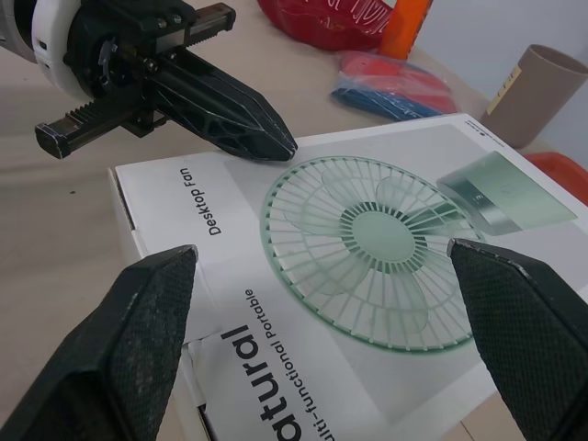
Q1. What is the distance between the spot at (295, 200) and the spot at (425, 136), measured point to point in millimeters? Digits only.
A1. 116

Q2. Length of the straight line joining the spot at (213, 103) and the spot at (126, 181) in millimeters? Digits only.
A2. 51

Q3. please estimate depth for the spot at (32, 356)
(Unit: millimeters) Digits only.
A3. 187

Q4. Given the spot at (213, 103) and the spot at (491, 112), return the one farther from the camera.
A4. spot at (491, 112)

